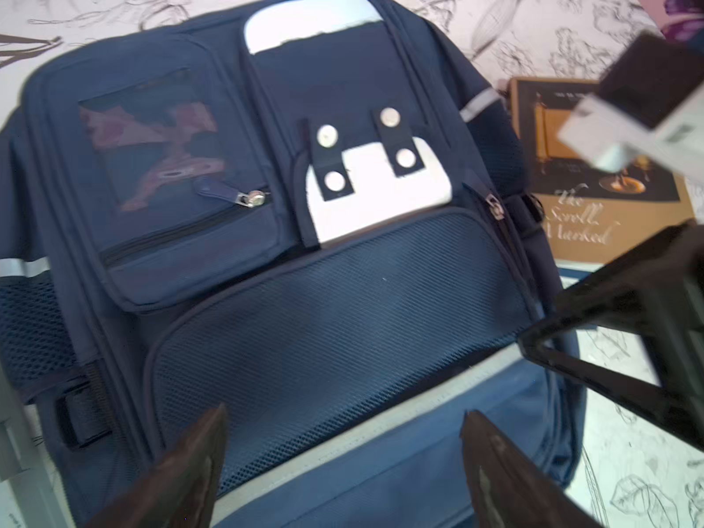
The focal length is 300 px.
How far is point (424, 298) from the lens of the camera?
0.189m

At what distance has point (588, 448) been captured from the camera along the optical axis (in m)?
0.260

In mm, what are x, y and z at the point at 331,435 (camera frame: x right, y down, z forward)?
(-13, 94, 175)

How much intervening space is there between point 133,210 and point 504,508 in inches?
8.97

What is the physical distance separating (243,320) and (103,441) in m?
0.100

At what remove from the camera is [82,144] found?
18.6 centimetres

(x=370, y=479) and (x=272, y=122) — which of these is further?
(x=272, y=122)

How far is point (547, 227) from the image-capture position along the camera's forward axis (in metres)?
0.284

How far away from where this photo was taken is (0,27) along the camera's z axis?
0.820ft

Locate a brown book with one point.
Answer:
[587, 219]

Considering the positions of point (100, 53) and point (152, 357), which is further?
point (100, 53)

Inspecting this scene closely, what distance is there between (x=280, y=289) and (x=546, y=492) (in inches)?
5.72

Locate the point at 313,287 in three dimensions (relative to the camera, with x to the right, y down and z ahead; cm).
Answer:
(-2.4, 1.3, 18.2)

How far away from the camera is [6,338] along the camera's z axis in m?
0.161

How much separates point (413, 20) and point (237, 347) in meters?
0.281

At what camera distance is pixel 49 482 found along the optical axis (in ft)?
0.596

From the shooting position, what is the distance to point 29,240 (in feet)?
0.585

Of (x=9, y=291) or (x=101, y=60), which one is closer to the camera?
(x=9, y=291)
